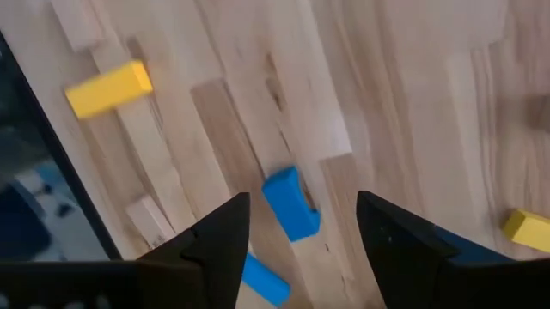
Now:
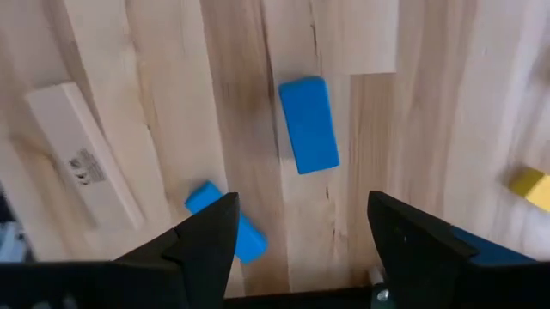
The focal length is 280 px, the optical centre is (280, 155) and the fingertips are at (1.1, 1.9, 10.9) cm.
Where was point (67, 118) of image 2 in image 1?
[148, 218]
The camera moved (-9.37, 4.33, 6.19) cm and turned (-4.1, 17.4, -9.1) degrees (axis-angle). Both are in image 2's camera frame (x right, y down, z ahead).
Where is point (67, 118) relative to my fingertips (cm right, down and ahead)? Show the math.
In image 1: (148, 218)
Lens distortion: small
With the camera's turn undone = (148, 218) rotated by (4.1, -17.4, 9.1) degrees = (16, 175)
Shift in y = 175 - 118 = 57 px
Pixels from centre = 175 - 155 = 20 px
Depth = (focal length * move down - pixels from centre * move ahead) / shift = (280 * 4.33 - 20 * 6.19) / 57 = (1212.4 - 123.8) / 57 = 1088.6 / 57 = 19.1 cm
Right of the camera ~ -14.7 cm
Down from the camera ~ -2.6 cm
From the fingertips = (right, down, depth) - fingertips = (-14.7, -2.6, 19.1) - (1.1, 1.9, 10.9) = (-15.8, -4.5, 8.2) cm
If I closed now, would that point be between the fingertips? no
